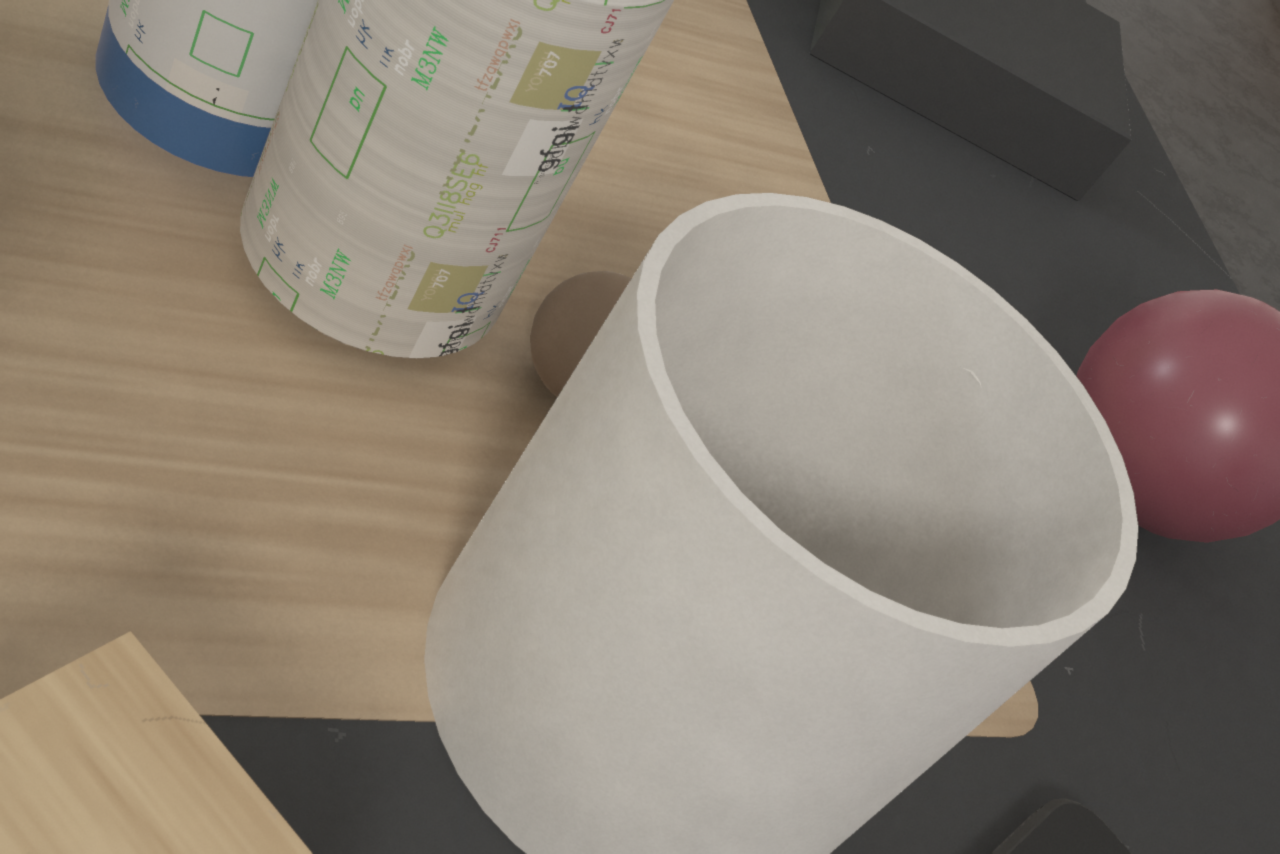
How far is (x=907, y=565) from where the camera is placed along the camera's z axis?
0.993ft

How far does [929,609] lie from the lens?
0.30 metres

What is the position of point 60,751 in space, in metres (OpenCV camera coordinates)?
(-0.070, 0.039, 0.186)

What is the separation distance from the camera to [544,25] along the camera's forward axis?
267 mm

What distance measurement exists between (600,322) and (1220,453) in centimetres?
15.7

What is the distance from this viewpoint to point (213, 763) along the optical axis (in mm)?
194

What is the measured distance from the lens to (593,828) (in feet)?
0.85

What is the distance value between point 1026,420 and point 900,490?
1.32 inches

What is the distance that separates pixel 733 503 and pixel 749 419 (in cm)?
9.8

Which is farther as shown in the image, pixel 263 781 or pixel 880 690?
pixel 263 781

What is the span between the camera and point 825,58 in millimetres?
504

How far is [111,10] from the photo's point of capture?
33.8 cm

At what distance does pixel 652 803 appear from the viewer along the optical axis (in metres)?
0.25

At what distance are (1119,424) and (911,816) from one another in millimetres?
123

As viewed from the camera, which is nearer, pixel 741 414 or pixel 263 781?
pixel 263 781

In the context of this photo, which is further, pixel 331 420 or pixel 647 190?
pixel 647 190

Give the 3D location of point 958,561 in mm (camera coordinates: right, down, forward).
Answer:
(60, 25, 291)
